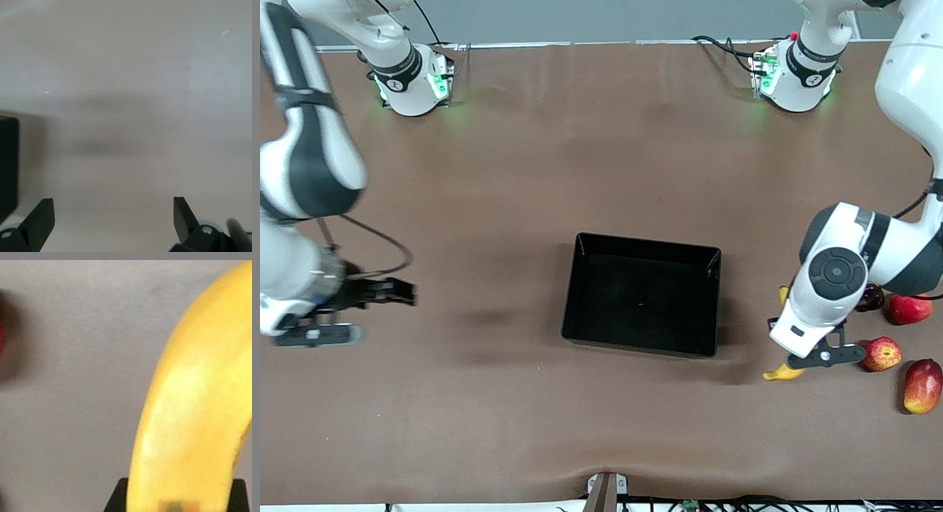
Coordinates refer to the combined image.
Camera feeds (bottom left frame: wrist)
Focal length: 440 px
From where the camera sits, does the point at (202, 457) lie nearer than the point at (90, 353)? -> yes
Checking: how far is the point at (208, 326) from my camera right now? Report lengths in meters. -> approximately 0.121 m
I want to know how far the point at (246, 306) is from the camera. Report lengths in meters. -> approximately 0.117 m
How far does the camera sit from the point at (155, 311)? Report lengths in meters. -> approximately 0.270 m
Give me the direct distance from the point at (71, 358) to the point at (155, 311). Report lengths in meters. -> approximately 0.068 m
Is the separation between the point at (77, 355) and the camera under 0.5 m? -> yes
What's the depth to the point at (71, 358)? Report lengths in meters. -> approximately 0.301 m
